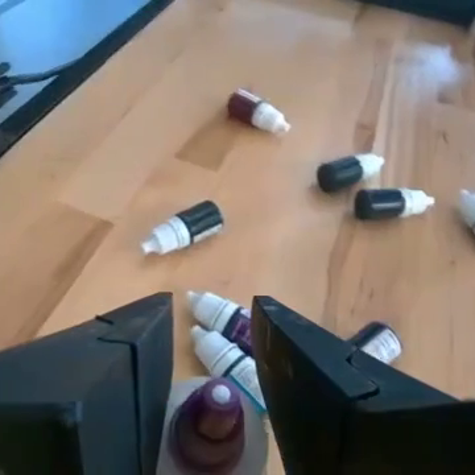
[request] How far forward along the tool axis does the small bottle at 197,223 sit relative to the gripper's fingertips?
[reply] roughly 5.1 inches
